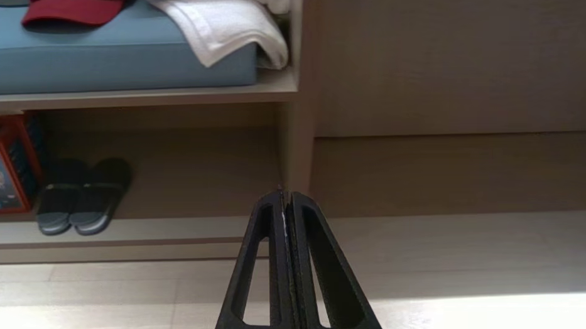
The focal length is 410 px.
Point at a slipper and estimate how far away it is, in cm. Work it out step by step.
Location: (107, 184)
Endpoints: (83, 187), (117, 205)
Apparent size = √((117 − 83)² + (205 − 187)²) = 38 px
Actual size ≈ 10.2 cm
Depth = focal length × actual size / apparent size = 410 × 10.2 / 38 = 110.1 cm
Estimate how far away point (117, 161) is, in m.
1.121
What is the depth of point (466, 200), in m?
1.101
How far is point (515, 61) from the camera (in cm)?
116.0
